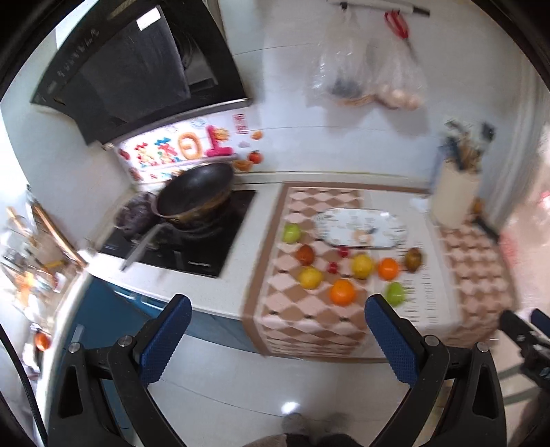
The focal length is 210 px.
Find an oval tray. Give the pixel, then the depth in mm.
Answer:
(359, 227), 615 mm

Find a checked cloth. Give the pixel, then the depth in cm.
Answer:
(302, 320), 44.3 cm

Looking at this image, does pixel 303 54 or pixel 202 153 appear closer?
pixel 303 54

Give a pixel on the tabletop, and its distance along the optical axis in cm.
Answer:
(213, 293), 52.9 cm

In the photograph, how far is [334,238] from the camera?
0.598 m

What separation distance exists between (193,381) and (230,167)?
1212 millimetres

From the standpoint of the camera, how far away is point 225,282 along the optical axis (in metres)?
0.551

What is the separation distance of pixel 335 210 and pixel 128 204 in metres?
0.958

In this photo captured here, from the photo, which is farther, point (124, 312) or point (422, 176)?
point (124, 312)

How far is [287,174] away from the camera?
2.737 feet

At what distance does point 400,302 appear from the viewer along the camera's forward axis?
15.79 inches

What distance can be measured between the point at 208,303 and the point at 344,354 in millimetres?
437

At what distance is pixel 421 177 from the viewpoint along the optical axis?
698mm

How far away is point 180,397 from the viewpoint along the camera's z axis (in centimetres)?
86.1

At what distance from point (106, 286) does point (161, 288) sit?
0.498m

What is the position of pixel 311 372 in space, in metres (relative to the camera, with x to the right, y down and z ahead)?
(0.198, 0.810, 0.937)

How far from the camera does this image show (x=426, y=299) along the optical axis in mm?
411

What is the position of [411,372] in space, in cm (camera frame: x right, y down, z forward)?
(5.4, 5.8, 5.4)

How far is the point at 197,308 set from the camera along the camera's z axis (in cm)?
50.6

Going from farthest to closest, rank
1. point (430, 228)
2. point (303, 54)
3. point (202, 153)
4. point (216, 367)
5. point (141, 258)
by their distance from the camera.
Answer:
point (216, 367) → point (202, 153) → point (141, 258) → point (430, 228) → point (303, 54)
